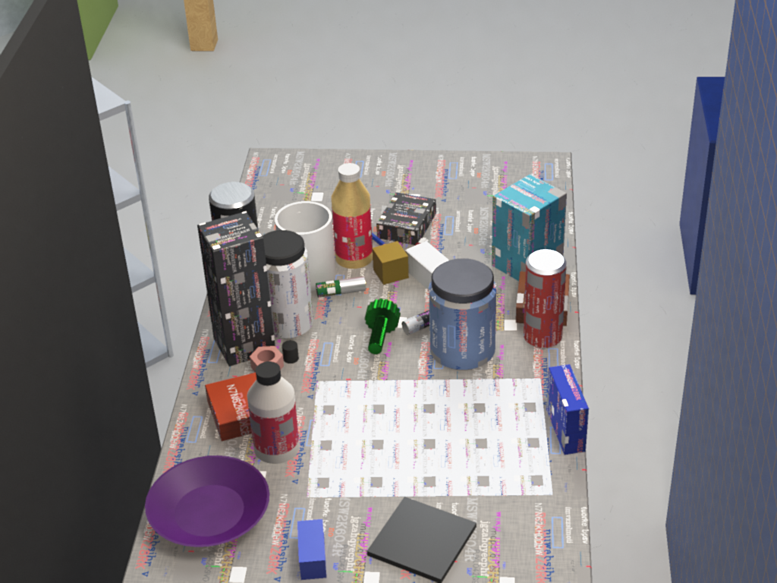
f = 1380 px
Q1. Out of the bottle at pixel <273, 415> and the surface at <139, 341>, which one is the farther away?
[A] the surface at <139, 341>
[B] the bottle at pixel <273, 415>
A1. A

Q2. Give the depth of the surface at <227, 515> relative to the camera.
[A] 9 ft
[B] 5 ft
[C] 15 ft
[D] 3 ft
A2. B

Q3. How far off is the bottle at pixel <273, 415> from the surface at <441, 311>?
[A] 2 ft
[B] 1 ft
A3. B

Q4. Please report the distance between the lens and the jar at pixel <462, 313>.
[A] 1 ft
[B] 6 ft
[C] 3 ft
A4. B

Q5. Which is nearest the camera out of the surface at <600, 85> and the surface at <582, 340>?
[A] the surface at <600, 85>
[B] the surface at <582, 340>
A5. B

